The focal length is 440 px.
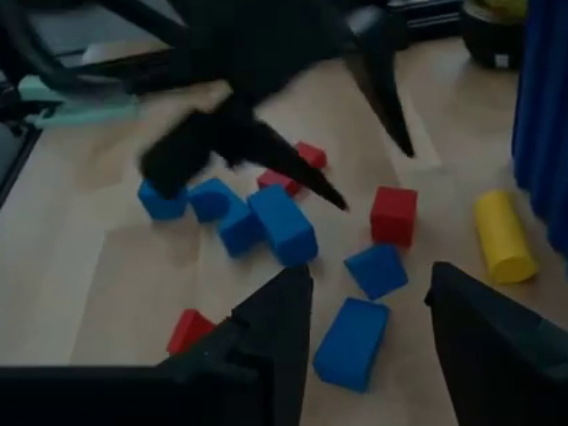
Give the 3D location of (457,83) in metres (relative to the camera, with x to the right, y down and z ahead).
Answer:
(0.187, -0.139, 0.454)

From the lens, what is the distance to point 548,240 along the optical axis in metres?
0.296

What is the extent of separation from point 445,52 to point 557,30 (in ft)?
0.965

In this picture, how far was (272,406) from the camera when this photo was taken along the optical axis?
0.067m

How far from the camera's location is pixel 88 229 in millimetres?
403

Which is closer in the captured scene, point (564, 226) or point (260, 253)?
point (564, 226)

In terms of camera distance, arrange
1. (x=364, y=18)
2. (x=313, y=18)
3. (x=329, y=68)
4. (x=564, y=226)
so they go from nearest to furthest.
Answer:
1. (x=313, y=18)
2. (x=364, y=18)
3. (x=564, y=226)
4. (x=329, y=68)

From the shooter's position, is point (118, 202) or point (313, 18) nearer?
point (313, 18)

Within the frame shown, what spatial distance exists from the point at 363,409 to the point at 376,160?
0.219 meters

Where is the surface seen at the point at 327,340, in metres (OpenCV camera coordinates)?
(0.027, 0.077, 0.267)

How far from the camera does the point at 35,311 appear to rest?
0.349 meters

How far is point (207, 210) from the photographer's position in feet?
1.219

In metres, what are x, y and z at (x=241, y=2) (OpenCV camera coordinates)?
(-0.016, -0.079, 0.164)

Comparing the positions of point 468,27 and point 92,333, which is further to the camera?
point 468,27

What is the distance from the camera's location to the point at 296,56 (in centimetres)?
17.6

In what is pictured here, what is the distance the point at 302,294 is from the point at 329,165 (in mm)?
321

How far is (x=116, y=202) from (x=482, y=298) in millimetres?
394

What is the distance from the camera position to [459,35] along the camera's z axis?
1.709ft

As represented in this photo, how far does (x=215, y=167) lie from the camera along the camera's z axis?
17.01 inches

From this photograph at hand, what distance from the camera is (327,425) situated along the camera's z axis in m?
0.249

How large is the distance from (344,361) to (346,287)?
0.066 m

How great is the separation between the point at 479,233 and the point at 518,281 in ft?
0.137

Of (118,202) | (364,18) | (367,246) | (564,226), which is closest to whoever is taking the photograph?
(364,18)
